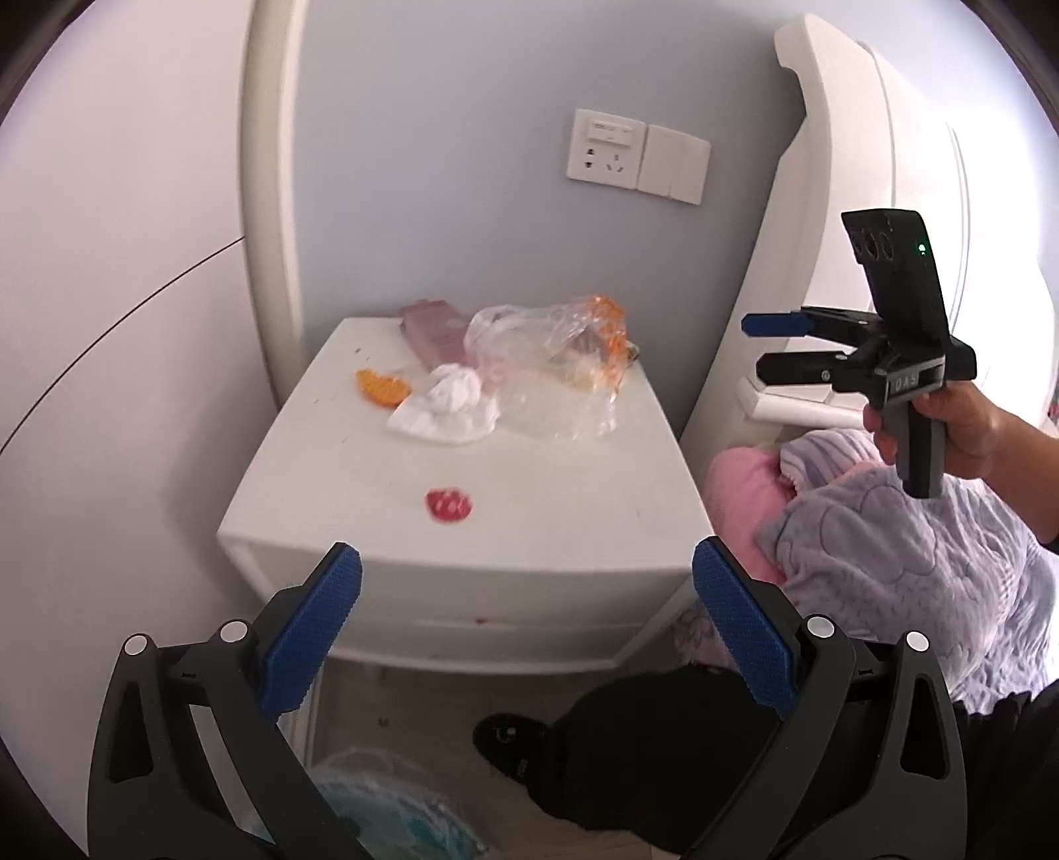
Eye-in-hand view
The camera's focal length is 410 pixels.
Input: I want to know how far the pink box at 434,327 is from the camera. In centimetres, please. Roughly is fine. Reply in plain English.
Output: Measured from the camera, the pink box at 434,327 is 41 cm away.
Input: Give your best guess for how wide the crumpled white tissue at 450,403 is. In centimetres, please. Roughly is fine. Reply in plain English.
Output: The span of the crumpled white tissue at 450,403 from edge to edge is 7 cm.
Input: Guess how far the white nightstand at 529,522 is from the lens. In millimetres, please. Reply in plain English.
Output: From where the picture was taken, the white nightstand at 529,522 is about 278 mm away.
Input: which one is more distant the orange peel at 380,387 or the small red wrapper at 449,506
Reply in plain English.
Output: Between the orange peel at 380,387 and the small red wrapper at 449,506, the more distant from the lens is the orange peel.
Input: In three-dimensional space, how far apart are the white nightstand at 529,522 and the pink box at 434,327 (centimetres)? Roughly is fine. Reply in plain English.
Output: The Euclidean distance from the white nightstand at 529,522 to the pink box at 434,327 measures 24 cm.
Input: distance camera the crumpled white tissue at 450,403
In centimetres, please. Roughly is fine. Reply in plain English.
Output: The estimated depth of the crumpled white tissue at 450,403 from the camera is 33 cm.
